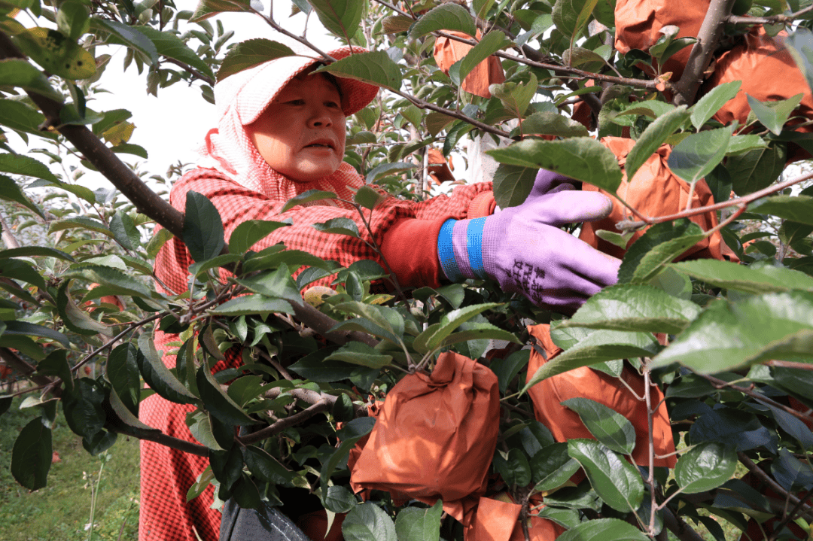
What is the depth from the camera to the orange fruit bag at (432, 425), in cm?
57.4
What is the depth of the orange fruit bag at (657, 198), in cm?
64.0
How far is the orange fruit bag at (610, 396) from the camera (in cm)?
61.6
